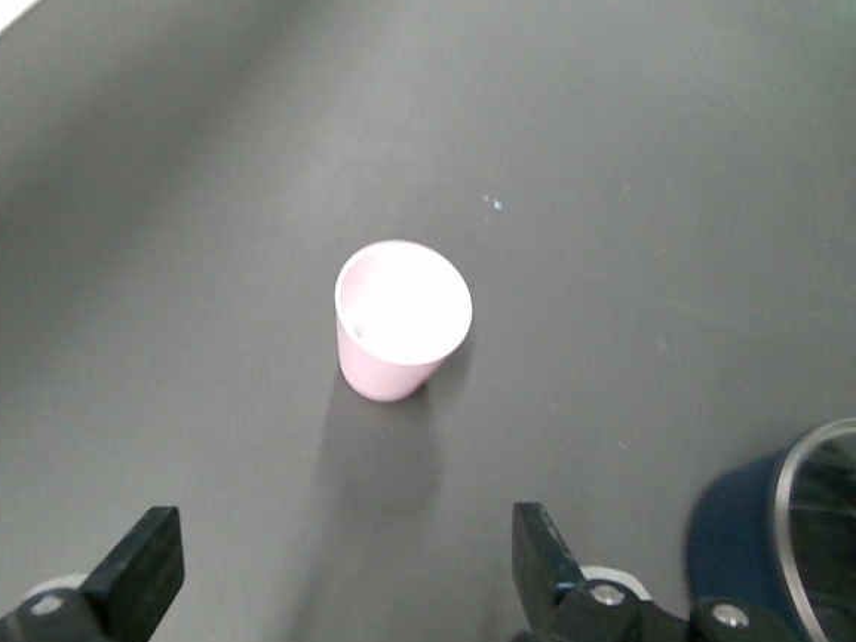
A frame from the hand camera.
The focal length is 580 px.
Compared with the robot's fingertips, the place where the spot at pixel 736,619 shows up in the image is lower.
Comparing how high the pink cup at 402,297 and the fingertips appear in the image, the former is higher.
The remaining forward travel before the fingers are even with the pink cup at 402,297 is 197 millimeters.
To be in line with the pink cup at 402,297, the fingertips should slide 20 millimeters right.
